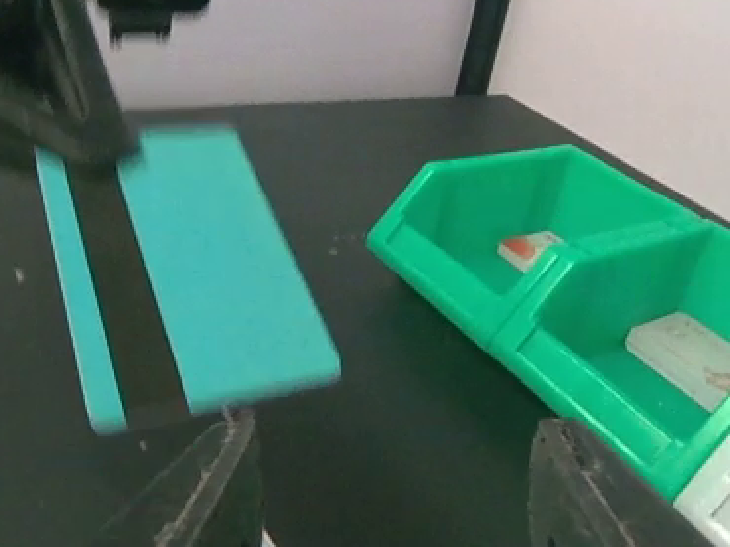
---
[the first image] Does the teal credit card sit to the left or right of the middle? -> Left.
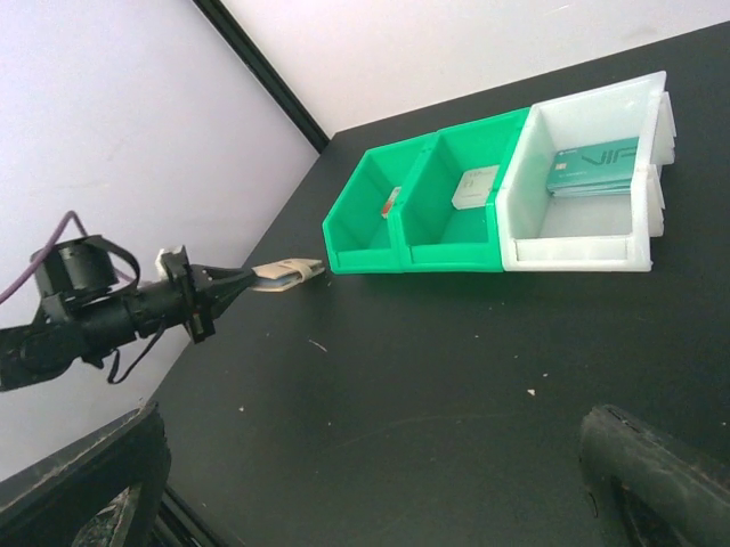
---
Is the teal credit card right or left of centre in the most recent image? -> Right.
